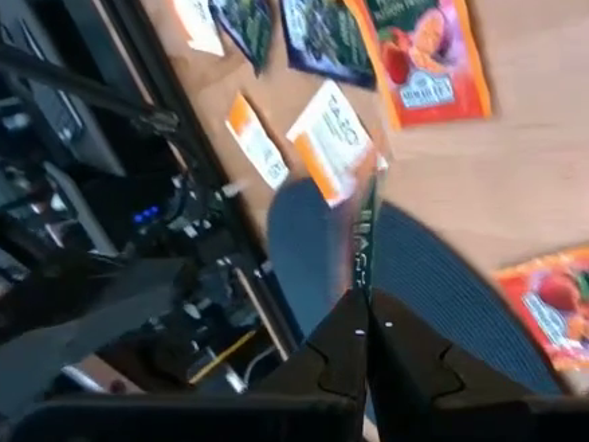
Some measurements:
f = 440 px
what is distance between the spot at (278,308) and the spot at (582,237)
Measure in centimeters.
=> 47 cm.
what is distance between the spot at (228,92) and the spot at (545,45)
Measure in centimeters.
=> 30 cm.
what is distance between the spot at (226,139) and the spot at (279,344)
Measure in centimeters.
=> 36 cm.
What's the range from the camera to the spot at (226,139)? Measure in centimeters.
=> 47 cm.
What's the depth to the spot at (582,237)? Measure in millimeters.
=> 181 mm.
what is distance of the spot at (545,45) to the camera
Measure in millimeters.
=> 156 mm.
